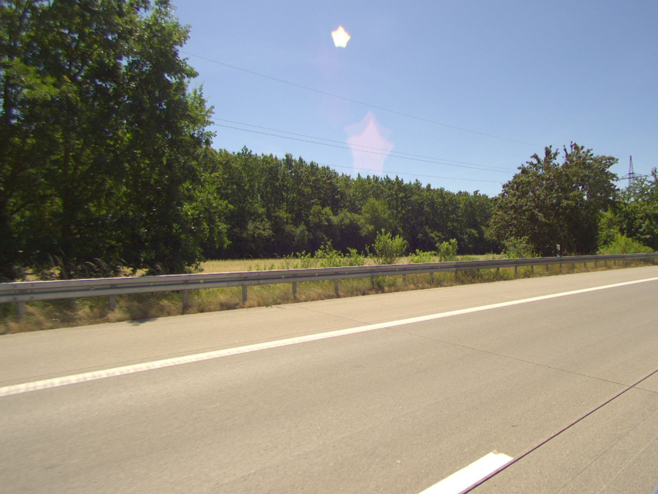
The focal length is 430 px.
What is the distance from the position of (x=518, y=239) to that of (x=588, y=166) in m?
8.64

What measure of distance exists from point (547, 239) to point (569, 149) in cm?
787

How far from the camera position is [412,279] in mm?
13185

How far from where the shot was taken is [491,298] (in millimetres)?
10127

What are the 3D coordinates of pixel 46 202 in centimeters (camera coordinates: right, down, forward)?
(-936, -144, 1479)

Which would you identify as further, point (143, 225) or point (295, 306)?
point (143, 225)

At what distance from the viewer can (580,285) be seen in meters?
12.9

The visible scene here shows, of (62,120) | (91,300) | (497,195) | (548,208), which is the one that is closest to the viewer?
(91,300)

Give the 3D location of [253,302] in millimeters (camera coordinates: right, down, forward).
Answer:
(-1634, 1158, 9457)

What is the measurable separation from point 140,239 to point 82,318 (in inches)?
225

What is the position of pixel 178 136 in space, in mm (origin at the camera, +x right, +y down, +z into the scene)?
(-4346, -3072, 12612)

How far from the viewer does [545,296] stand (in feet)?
34.4

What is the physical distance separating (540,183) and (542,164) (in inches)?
96.7

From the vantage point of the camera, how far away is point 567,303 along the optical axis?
9431 millimetres

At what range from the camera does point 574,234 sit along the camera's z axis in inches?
1136

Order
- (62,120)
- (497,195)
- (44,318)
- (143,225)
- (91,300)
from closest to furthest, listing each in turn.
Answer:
(44,318) → (91,300) → (62,120) → (143,225) → (497,195)

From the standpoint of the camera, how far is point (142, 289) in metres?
8.56

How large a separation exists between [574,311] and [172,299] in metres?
8.34

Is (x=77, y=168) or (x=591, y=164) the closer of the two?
(x=77, y=168)

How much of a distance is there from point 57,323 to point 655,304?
11939mm

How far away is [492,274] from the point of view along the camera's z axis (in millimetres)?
15244

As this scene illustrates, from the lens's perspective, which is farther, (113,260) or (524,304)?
(113,260)

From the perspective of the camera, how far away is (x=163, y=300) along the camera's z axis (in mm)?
8669
